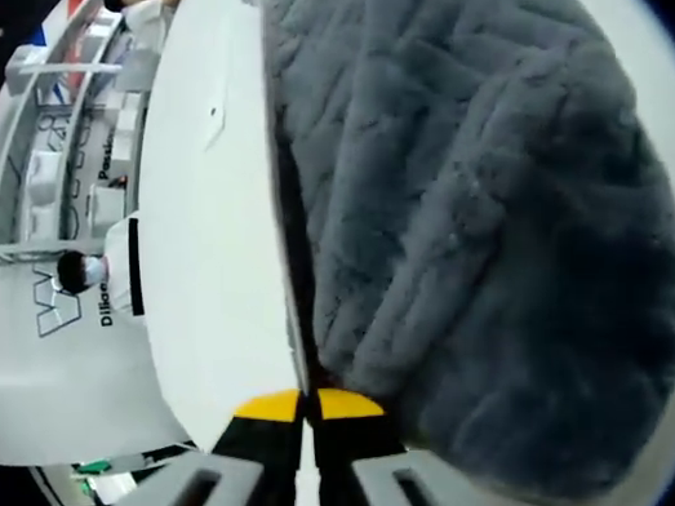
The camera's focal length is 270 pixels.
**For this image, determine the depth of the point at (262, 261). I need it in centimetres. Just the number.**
18

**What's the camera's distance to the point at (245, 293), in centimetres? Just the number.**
20

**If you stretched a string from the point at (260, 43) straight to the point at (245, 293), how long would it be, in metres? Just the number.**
0.22

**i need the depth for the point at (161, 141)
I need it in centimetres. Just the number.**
45

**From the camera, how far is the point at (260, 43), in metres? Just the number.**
0.19

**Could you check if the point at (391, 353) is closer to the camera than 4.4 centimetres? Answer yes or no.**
No.

